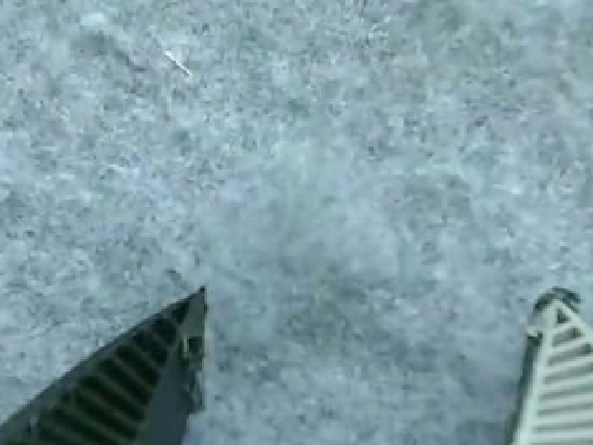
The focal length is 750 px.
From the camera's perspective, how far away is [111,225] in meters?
0.132

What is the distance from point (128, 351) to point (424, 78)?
68 mm

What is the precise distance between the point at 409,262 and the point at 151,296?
1.81 inches

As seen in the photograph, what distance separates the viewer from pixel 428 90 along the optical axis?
13.2 cm

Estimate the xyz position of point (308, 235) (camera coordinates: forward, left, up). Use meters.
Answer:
(0.132, -0.002, -0.002)

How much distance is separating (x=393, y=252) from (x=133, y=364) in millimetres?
49

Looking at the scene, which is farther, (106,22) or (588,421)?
(106,22)

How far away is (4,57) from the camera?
132 mm

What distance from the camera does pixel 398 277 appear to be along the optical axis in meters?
0.132

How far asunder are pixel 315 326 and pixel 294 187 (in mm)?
25

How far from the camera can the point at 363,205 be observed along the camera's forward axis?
13.2cm

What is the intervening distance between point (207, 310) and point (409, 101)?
0.167 ft

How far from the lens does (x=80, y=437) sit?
0.316ft

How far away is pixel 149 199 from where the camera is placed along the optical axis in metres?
0.132

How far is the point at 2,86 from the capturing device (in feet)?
0.435

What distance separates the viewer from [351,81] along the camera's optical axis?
0.433 ft

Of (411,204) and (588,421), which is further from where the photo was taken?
(411,204)

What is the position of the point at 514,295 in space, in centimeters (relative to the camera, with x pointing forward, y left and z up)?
(13.2, -3.7, -1.2)

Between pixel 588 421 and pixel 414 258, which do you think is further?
pixel 414 258

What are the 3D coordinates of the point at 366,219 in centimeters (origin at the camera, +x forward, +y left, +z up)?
(13.2, -1.2, 0.1)

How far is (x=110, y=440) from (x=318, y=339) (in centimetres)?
4.6
